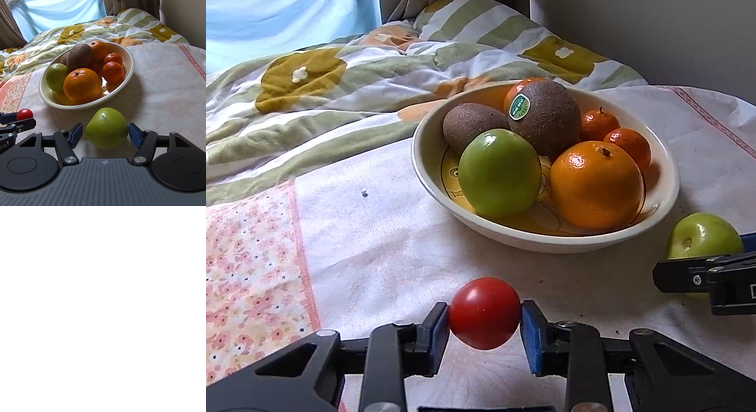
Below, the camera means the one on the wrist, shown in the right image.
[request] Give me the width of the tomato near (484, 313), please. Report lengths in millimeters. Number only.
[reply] 29
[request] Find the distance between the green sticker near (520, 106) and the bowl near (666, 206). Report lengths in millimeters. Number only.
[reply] 118
